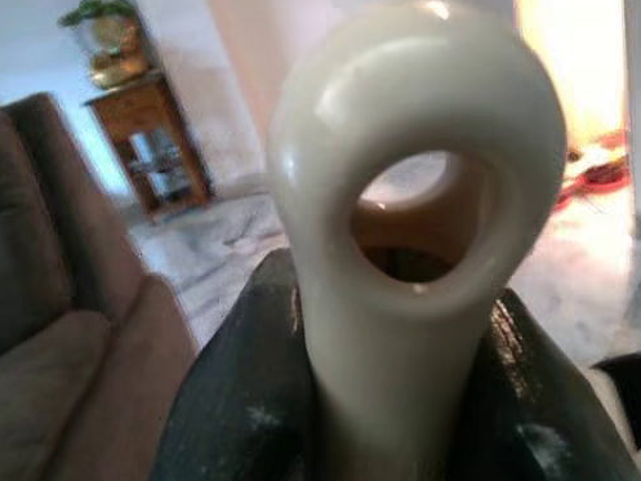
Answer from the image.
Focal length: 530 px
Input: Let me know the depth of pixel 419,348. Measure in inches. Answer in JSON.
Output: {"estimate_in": 2.2}
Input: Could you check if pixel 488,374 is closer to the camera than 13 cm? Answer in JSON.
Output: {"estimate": true}
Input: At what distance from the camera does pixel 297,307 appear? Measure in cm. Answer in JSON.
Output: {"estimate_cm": 6.5}
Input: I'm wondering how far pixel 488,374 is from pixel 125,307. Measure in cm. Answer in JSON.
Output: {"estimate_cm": 88.0}
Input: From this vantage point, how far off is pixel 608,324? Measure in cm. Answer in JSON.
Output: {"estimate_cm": 109.8}
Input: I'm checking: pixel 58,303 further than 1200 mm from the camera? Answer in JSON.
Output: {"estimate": false}
